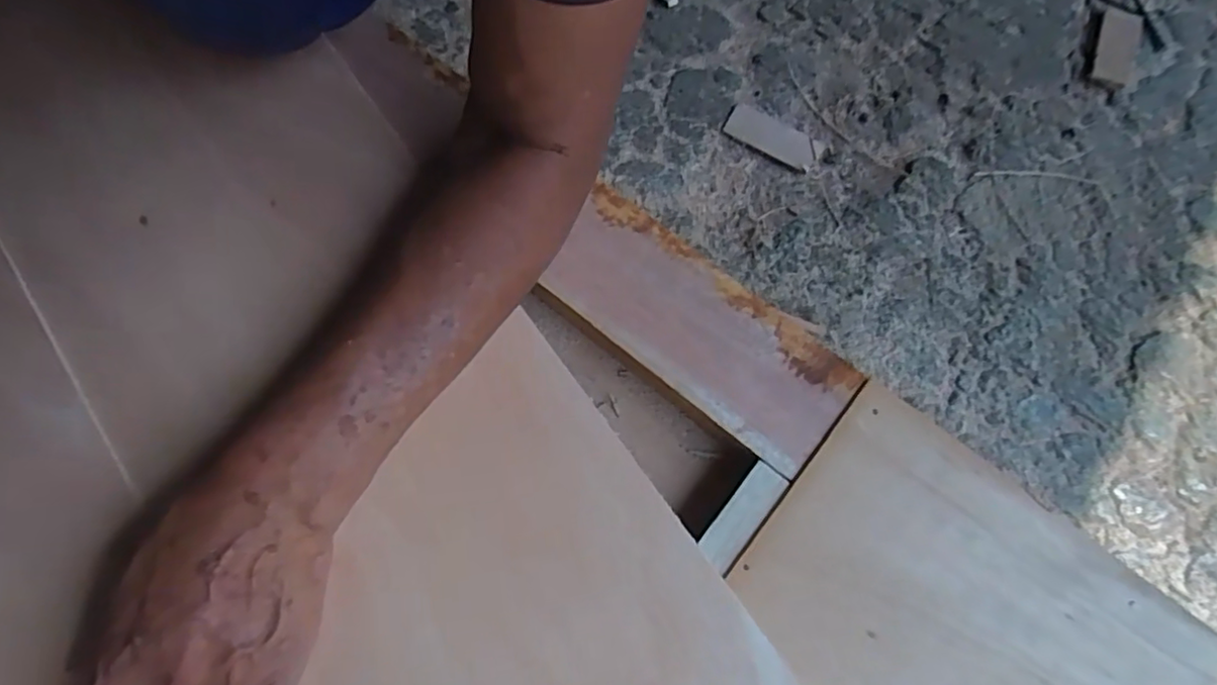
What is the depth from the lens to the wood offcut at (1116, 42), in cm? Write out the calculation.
Edge pixels: (1124, 11), (1108, 85)
True size parallel to the image plane ≈ 6.7 cm
Apparent size = √((1124 − 1108)² + (85 − 11)²) = 76 px
Focal length ≈ 650 px
Depth = focal length × true size ÷ apparent size = 650 × 6.7 ÷ 76 = 57.3 cm
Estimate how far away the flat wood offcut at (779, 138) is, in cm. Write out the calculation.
Edge pixels: (728, 116), (817, 162)
True size parallel to the image plane ≈ 8.3 cm
Apparent size = √((817 − 728)² + (162 − 116)²) = 100 px
Depth = focal length × true size ÷ apparent size = 650 × 8.3 ÷ 100 = 54.0 cm
